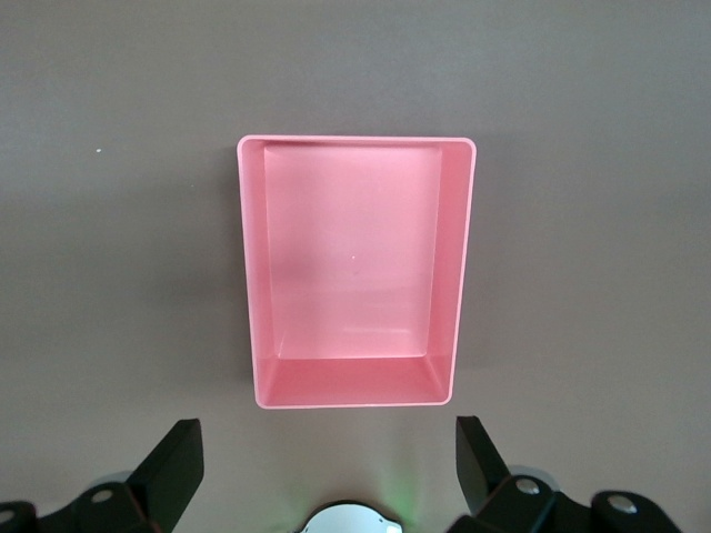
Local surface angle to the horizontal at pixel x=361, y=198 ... 1 degree
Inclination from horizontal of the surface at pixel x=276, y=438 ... 0 degrees
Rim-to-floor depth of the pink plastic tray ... 92 mm
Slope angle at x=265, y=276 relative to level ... 83 degrees
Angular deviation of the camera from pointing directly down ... 19 degrees
